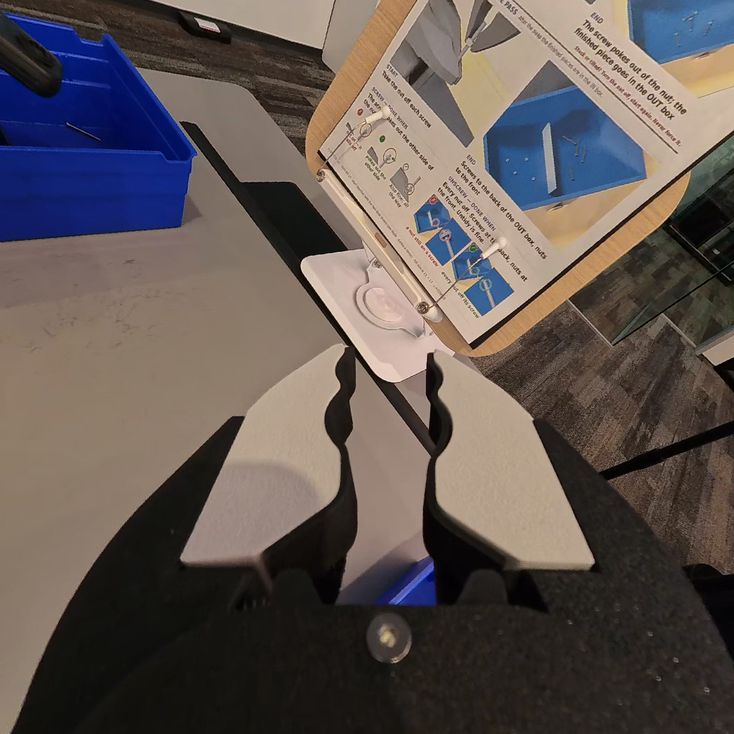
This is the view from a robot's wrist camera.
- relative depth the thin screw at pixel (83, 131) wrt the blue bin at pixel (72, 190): 0.13 m
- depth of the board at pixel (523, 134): 0.31 m
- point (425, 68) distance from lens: 0.36 m
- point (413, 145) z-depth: 0.37 m
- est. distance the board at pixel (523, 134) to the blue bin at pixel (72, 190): 0.42 m
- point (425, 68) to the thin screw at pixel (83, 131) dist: 0.43 m
